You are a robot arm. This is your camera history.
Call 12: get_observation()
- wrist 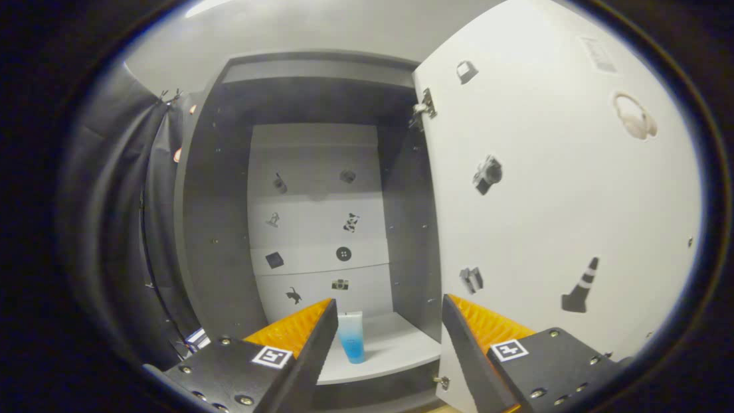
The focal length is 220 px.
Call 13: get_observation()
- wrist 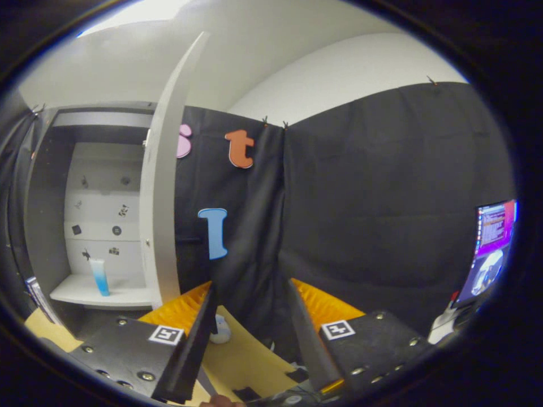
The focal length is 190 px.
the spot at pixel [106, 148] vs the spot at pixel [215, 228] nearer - The spot at pixel [106, 148]
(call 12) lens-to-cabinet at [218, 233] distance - 0.29 m
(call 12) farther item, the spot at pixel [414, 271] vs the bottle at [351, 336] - The spot at pixel [414, 271]
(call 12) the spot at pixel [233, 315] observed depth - 0.27 m
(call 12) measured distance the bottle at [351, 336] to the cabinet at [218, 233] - 0.28 m
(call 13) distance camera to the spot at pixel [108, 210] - 0.49 m
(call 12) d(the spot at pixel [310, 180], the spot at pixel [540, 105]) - 0.50 m
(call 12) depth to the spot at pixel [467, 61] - 0.20 m
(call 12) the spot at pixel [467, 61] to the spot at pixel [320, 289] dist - 0.59 m
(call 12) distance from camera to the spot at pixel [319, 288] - 0.49 m
